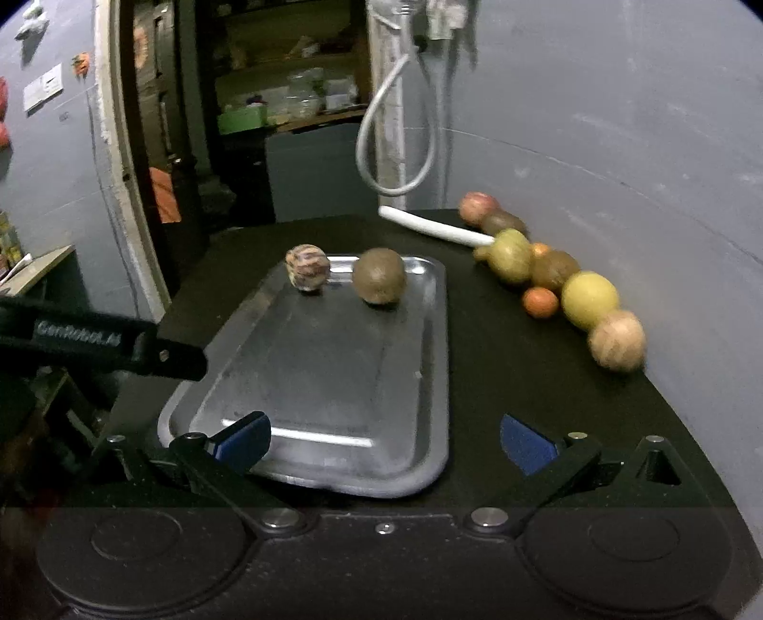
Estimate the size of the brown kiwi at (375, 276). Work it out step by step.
True size ~ 5.4 cm
Endpoints: (352, 276), (406, 276)
Apparent size = 406 - 352 = 54 px
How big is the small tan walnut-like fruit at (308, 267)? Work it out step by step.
True size ~ 5.2 cm
Endpoints: (303, 244), (314, 290)
Apparent size = sqrt((314 - 303)**2 + (290 - 244)**2) = 47 px
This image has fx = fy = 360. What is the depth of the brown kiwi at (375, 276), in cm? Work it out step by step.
Distance from the camera = focal length * true size / apparent size = 360 * 5.4 / 54 = 36.0 cm
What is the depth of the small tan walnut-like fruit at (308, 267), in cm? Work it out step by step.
Distance from the camera = focal length * true size / apparent size = 360 * 5.2 / 47 = 39.8 cm
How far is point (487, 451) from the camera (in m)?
0.218
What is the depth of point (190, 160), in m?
1.288
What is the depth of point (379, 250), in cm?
36.2
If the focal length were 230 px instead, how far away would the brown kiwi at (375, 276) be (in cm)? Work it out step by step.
Distance from the camera = focal length * true size / apparent size = 230 * 5.4 / 54 = 23.0 cm
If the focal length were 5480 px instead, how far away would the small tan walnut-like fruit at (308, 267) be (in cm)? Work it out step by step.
Distance from the camera = focal length * true size / apparent size = 5480 * 5.2 / 47 = 606.3 cm
